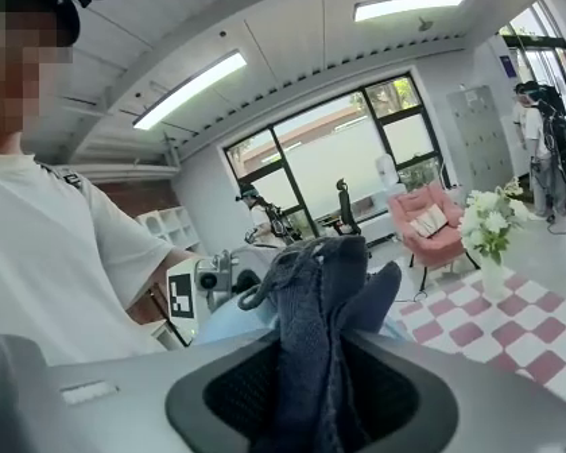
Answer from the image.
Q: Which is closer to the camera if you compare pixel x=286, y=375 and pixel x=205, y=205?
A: Pixel x=286, y=375.
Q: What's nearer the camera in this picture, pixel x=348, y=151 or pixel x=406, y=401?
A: Pixel x=406, y=401.
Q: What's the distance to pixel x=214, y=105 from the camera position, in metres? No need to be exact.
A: Roughly 2.7m.
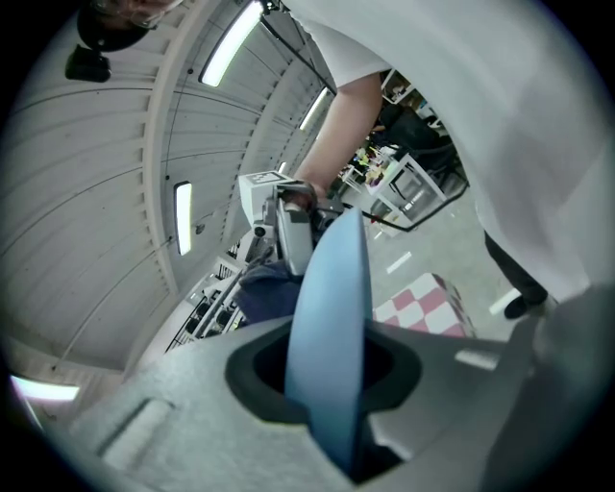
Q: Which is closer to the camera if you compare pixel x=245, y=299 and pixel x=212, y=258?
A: Pixel x=245, y=299.
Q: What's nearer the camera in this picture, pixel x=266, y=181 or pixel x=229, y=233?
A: Pixel x=266, y=181.
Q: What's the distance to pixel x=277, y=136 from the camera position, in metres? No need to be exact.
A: Roughly 3.2m.
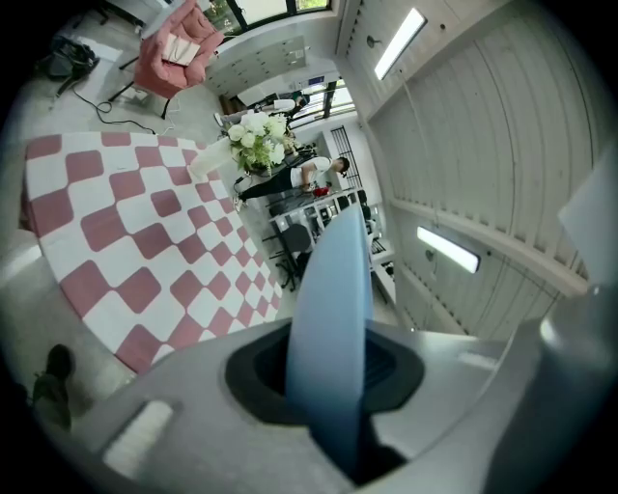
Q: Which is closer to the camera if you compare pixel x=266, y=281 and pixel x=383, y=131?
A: Pixel x=266, y=281.
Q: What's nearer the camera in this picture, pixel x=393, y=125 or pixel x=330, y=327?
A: Pixel x=330, y=327.
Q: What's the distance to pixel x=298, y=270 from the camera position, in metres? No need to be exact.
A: Roughly 2.6m.
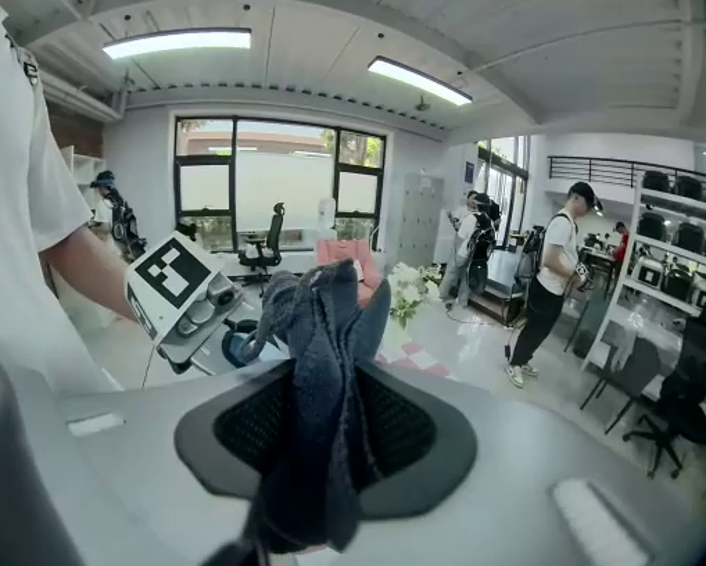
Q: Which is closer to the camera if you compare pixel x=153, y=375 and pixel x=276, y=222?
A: Pixel x=153, y=375.
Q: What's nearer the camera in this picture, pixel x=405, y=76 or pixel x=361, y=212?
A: Pixel x=405, y=76.
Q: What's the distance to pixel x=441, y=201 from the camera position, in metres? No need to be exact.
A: Roughly 3.4m.
